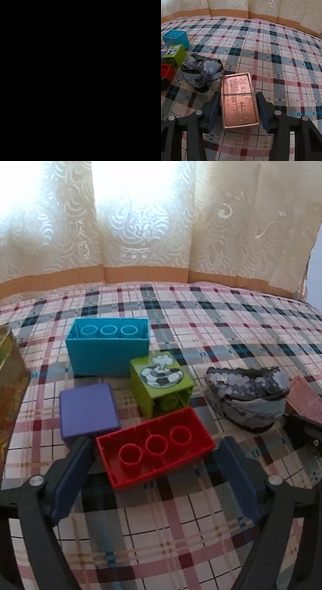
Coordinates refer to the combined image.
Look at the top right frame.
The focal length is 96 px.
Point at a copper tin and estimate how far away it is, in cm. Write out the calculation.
Pixel: (240, 100)
Opposite edges: (220, 103), (255, 98)
Size in the image = sqrt((255 - 220)^2 + (103 - 98)^2) = 35 px
Actual size ≈ 4.1 cm
Depth = focal length * actual size / size in the image = 96 * 4.1 / 35 = 11.2 cm
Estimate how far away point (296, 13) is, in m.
0.243
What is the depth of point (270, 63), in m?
0.171
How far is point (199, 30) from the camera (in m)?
0.250
